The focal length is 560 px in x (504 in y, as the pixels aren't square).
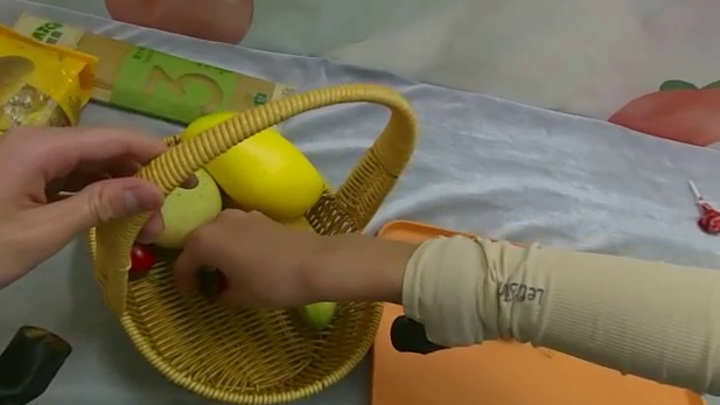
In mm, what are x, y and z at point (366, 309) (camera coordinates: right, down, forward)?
(4, 92, 443)

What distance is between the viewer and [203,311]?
1.441 ft

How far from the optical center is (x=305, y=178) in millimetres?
441

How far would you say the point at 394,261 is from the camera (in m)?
0.313

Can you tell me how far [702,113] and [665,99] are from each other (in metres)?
0.060

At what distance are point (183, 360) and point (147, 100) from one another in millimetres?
276

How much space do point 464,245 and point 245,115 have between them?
14.4 cm

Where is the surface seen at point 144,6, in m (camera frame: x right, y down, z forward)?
(-0.224, -0.230, 0.561)

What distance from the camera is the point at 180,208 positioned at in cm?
40.8

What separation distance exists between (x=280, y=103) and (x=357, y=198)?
195mm

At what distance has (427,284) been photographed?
0.988 feet

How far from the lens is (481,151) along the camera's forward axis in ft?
2.136

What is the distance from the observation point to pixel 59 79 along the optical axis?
0.433 meters

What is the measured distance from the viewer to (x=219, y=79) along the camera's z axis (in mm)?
547

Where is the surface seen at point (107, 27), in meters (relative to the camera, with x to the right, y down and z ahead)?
(-0.265, -0.207, 0.558)

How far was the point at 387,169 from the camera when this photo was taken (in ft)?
1.259

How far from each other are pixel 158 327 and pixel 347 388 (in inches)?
6.18

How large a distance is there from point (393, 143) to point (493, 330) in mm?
136

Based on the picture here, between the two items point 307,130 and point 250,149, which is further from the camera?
point 307,130
